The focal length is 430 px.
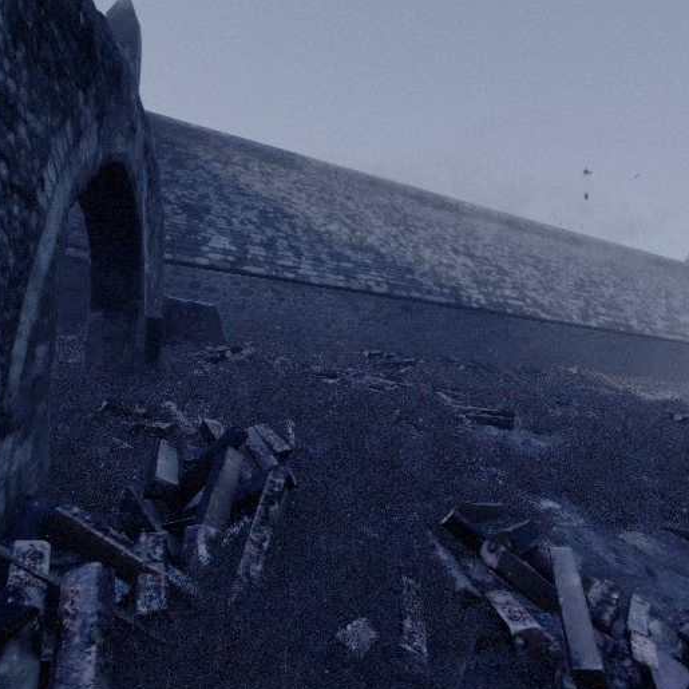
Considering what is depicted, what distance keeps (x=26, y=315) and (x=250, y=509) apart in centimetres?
245

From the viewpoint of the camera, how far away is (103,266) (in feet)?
24.6

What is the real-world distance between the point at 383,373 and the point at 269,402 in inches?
254

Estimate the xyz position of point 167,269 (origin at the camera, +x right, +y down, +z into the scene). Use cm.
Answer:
(-588, -248, 1444)

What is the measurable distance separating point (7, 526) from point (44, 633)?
2.71 ft

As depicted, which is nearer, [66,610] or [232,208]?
[66,610]

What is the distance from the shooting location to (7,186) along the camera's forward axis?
8.56 ft

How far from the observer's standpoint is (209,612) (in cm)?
244

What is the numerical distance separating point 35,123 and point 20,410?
6.45 feet

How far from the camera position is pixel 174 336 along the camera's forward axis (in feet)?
40.8

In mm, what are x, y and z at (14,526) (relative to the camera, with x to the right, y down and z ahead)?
(-2264, 1250, 2900)

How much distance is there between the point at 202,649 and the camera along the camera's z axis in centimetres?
230

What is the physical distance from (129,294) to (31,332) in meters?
4.94

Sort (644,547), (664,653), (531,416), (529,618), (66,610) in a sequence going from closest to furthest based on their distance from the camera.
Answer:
1. (66,610)
2. (529,618)
3. (664,653)
4. (644,547)
5. (531,416)

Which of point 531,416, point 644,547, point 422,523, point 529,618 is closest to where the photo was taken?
point 529,618

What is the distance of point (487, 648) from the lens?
2649 millimetres

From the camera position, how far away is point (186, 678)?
7.19ft

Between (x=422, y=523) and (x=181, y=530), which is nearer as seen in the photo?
(x=181, y=530)

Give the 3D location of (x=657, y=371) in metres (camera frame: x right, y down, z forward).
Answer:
(18.26, 1.59, 24.78)

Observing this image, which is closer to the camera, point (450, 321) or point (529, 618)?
point (529, 618)

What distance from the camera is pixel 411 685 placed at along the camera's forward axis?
7.61 ft

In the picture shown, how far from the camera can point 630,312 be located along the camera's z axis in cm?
2466

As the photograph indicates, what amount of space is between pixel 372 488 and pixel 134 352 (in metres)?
5.53
